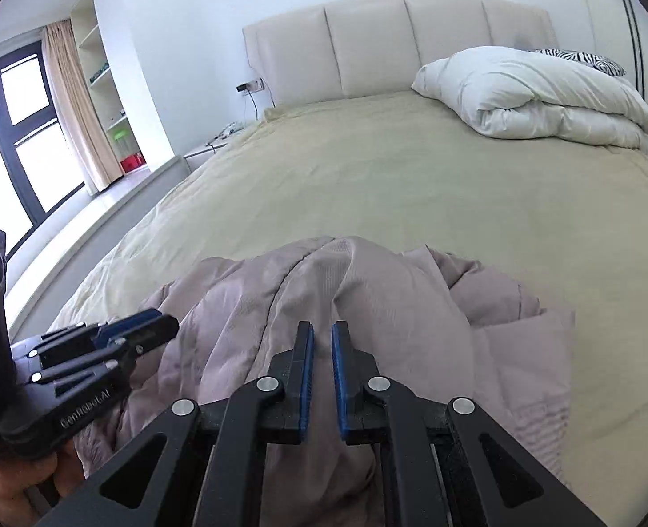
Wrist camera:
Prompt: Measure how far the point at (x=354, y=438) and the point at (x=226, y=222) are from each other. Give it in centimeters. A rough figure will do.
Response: approx. 52 cm

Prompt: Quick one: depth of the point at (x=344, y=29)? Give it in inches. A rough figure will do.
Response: approx. 43 in

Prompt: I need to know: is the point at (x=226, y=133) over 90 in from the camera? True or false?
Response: false

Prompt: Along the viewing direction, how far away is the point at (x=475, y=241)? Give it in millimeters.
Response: approx. 340 mm

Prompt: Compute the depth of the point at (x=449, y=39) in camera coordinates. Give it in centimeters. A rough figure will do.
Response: approx. 99 cm

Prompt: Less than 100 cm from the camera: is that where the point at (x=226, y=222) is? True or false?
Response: true

